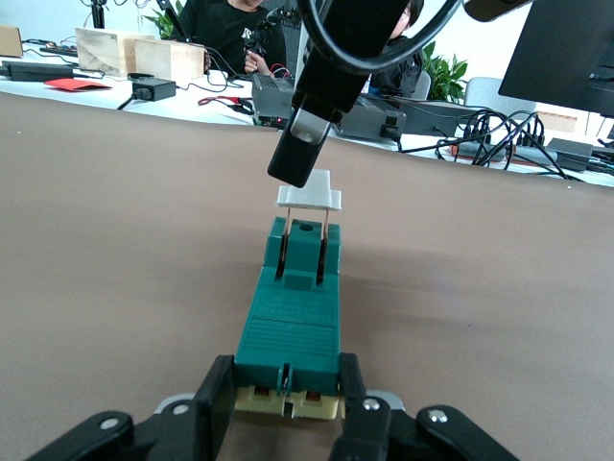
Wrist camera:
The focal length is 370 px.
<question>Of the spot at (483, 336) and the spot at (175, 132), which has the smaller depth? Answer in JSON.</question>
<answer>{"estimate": "spot at (483, 336)"}</answer>
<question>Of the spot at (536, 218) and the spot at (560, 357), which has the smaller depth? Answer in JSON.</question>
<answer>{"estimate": "spot at (560, 357)"}</answer>
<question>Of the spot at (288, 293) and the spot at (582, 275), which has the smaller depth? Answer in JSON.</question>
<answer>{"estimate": "spot at (288, 293)"}</answer>
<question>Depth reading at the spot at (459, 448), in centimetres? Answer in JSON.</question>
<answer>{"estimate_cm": 9.4}</answer>
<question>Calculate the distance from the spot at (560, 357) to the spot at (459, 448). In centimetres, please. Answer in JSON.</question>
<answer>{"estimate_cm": 16.3}</answer>
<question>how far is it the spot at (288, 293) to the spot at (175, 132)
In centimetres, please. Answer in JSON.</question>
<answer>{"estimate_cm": 42.7}</answer>
